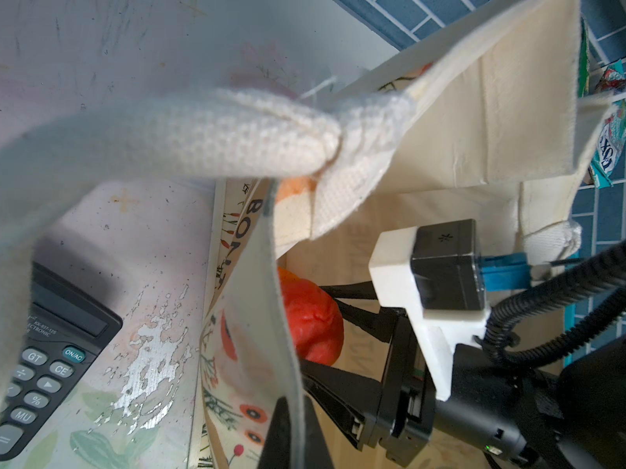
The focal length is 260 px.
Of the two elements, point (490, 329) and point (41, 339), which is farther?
point (41, 339)

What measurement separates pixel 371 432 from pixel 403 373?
3.5 cm

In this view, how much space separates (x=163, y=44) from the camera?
28.4 centimetres

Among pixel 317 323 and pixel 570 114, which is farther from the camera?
pixel 317 323

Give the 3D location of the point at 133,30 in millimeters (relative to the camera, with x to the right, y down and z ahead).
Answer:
(-185, -196, 269)

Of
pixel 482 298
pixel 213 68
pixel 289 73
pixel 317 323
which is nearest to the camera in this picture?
pixel 482 298

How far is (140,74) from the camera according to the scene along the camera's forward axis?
0.27m

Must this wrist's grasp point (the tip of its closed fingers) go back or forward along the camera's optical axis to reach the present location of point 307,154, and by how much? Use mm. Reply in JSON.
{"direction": "back", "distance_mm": 34}

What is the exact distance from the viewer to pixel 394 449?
0.15 m

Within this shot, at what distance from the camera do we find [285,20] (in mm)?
369

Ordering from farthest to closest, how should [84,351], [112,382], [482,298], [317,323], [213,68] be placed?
1. [213,68]
2. [112,382]
3. [84,351]
4. [317,323]
5. [482,298]

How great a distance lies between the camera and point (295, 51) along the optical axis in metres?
0.38

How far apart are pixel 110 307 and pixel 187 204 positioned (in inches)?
4.90

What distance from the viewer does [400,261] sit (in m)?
0.11

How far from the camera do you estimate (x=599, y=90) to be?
0.51m

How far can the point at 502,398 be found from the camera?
5.75 inches

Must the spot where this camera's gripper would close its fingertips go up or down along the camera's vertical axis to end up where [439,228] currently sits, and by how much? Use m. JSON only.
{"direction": "up", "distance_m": 0.058}

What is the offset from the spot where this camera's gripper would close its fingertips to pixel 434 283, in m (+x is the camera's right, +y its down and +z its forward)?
(0.060, -0.036, 0.026)

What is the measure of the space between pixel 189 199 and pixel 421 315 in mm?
263

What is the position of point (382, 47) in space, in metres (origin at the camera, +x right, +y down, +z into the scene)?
(0.116, -0.296, 0.476)

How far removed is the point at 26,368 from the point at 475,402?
1.081 feet

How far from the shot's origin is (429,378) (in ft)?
0.49

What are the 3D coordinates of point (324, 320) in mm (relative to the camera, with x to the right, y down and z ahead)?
(8, 60, 192)

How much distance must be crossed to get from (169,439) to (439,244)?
1.102 feet

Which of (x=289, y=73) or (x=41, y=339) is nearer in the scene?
(x=41, y=339)

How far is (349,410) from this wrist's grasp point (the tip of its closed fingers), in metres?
0.07
